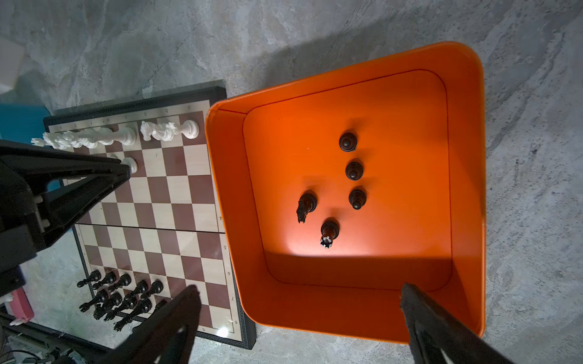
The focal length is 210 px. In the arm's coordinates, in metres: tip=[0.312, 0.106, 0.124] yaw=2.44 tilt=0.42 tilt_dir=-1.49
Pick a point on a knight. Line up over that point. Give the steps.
Knight: pixel (306, 203)
Going straight down, the gripper lands at: (332, 213)
Gap right in the image ≈ -0.022 m
Gap up in the image ≈ 0.013 m
Image right, in the arm's axes = (cos(yaw), sin(yaw)) = (cos(2.44), sin(2.44)) = (-0.764, 0.645)
Image up, in the arm's axes = (-sin(yaw), cos(yaw)) = (-0.645, -0.764)
Move = gap right × image right + gap up × image up = -0.022 × (-0.764, 0.645) + 0.013 × (-0.645, -0.764) = (0.008, -0.024) m
Goal = tip + move = (0.312, 0.106) + (0.008, -0.024) = (0.320, 0.082) m
Distance to move = √(0.008² + (-0.024)²) = 0.025 m
Lined up before moving (within 0.02 m)? 0.025 ≥ 0.02, so no
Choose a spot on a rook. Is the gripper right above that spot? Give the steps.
Rook: pixel (329, 231)
Going straight down, the gripper lands at: (332, 213)
Gap right in the image ≈ 0.000 m
Gap up in the image ≈ -0.012 m
Image right, in the arm's axes = (cos(yaw), sin(yaw)) = (cos(2.44), sin(2.44)) = (-0.764, 0.645)
Image up, in the arm's axes = (-sin(yaw), cos(yaw)) = (-0.645, -0.764)
Move = gap right × image right + gap up × image up = 0.000 × (-0.764, 0.645) + (-0.012) × (-0.645, -0.764) = (0.008, 0.009) m
Goal = tip + move = (0.312, 0.106) + (0.008, 0.009) = (0.320, 0.115) m
Distance to move = √(0.008² + 0.009²) = 0.012 m
Lined up (within 0.02 m)? 0.012 < 0.02, so yes
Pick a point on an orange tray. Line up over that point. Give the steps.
Orange tray: pixel (467, 132)
Going straight down, the gripper lands at: (332, 213)
Gap right in the image ≈ 0.088 m
Gap up in the image ≈ 0.071 m
Image right, in the arm's axes = (cos(yaw), sin(yaw)) = (cos(2.44), sin(2.44)) = (-0.764, 0.645)
Image up, in the arm's axes = (-sin(yaw), cos(yaw)) = (-0.645, -0.764)
Move = gap right × image right + gap up × image up = 0.088 × (-0.764, 0.645) + 0.071 × (-0.645, -0.764) = (-0.113, 0.003) m
Goal = tip + move = (0.312, 0.106) + (-0.113, 0.003) = (0.199, 0.109) m
Distance to move = √((-0.113)² + 0.003²) = 0.113 m
Lined up before moving (within 0.02 m)? 0.113 ≥ 0.02, so no
